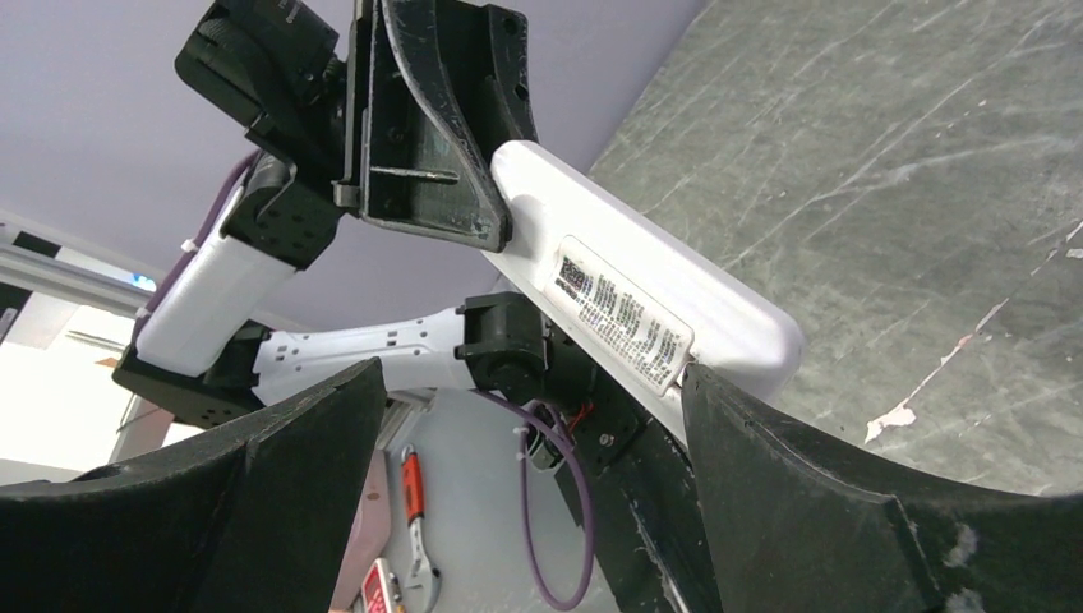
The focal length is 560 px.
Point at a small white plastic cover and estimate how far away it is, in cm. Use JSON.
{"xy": [648, 305], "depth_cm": 16.1}
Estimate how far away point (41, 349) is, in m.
2.871
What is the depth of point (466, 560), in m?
0.624
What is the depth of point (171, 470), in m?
0.074
